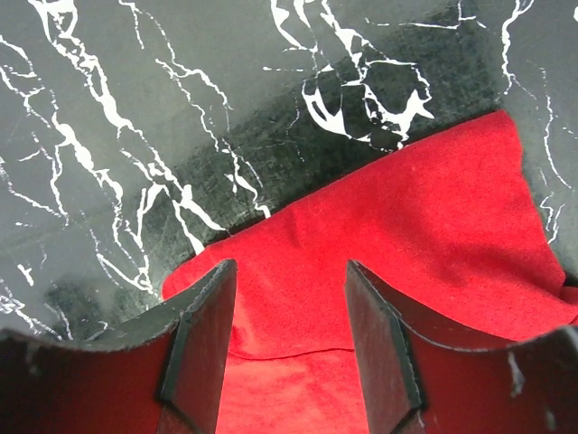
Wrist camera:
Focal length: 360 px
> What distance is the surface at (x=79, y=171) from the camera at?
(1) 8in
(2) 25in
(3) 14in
(1)
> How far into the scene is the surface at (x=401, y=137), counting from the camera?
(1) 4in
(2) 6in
(2)
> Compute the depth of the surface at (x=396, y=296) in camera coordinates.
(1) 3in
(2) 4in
(2)
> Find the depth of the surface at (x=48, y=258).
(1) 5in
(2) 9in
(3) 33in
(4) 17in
(2)
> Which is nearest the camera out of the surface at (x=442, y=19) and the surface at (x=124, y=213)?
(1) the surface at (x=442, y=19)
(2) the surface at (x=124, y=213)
(1)
